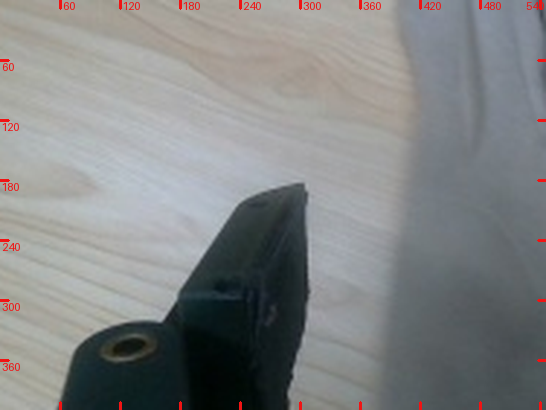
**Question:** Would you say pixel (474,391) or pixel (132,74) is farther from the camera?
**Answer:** pixel (132,74)

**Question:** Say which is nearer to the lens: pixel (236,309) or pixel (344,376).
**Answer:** pixel (236,309)

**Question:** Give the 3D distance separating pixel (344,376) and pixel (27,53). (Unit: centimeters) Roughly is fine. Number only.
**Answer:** 15

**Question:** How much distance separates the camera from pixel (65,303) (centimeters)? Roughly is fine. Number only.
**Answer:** 18

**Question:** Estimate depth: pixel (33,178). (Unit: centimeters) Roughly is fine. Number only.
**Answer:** 20

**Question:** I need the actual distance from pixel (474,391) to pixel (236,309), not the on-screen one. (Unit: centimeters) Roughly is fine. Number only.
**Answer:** 10

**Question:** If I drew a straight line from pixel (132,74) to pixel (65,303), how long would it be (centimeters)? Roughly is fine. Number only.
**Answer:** 8

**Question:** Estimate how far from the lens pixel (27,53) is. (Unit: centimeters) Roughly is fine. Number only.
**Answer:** 22

